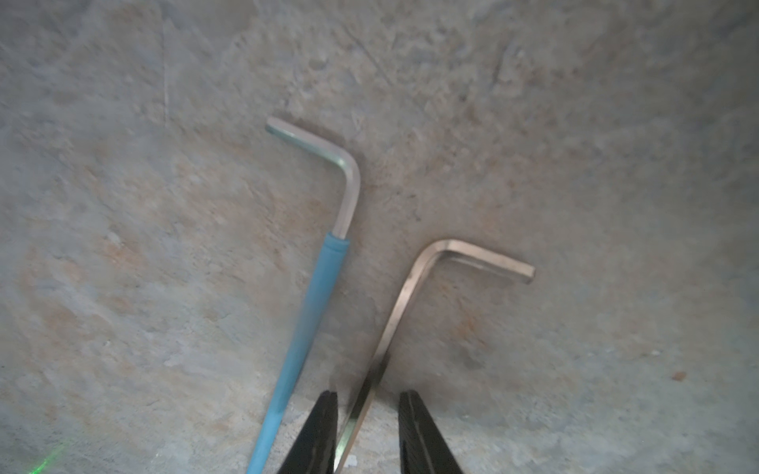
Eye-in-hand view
Query: Which way and how far, horizontally and vertically, to line the fingers up with the bare steel L-shaped hex key at x=410, y=288? Report lengths in centimetres. Round it.
Result: right 1 cm; up 4 cm
Query: What two moves in the plane perpendicular to the gripper's axis would put the TCP in line with the sleeved key at x=305, y=320? Report lengths in centimetres. Round it.
Result: left 2 cm; up 3 cm
Query: Please report the distance between the lens and the bare steel L-shaped hex key at x=410, y=288. Report lengths in centimetres. Round it.
Result: 8 cm
